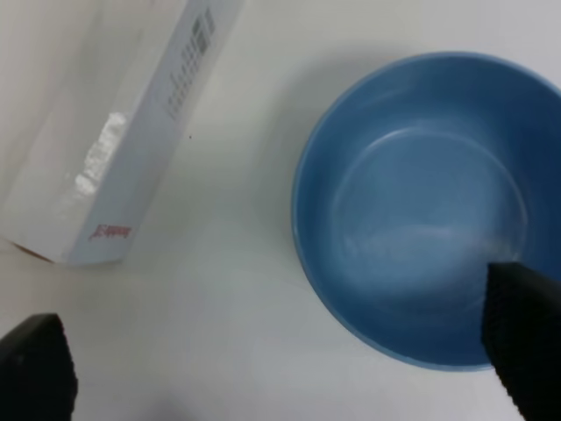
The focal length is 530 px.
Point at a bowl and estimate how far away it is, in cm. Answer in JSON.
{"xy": [422, 211], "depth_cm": 25.2}
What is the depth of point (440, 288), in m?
0.245
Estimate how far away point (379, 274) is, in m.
0.248
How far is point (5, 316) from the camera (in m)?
0.264
